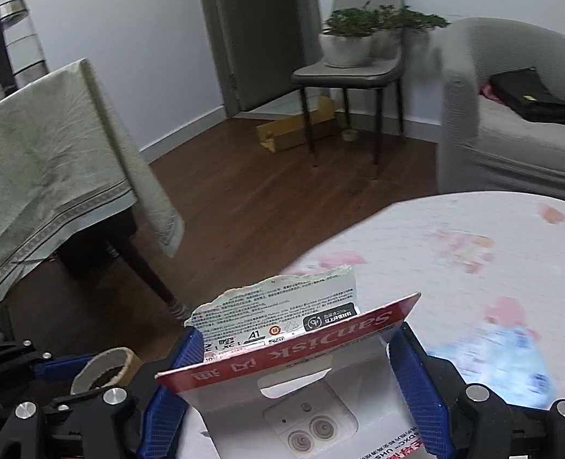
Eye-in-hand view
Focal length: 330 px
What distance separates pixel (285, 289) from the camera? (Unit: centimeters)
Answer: 16.8
